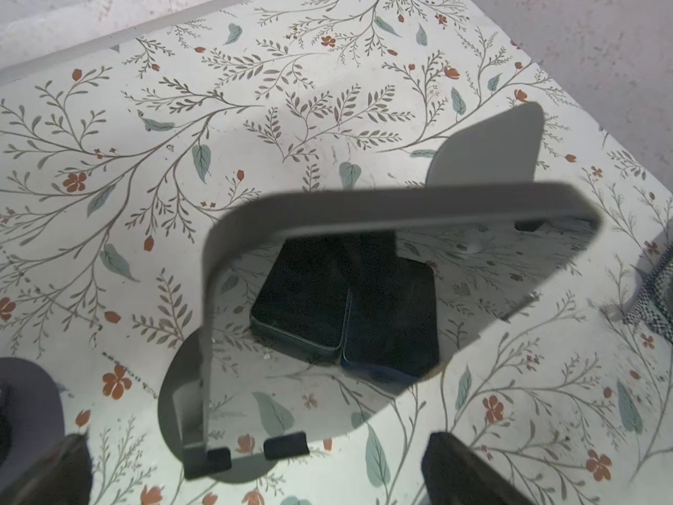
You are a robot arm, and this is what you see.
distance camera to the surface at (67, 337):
18 centimetres.
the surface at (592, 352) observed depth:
28 centimetres.
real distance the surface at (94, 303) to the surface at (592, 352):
33 centimetres.
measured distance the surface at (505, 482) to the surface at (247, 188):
21 centimetres.
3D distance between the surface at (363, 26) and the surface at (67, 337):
34 centimetres.
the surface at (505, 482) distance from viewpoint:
8 centimetres.
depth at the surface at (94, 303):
19 centimetres.
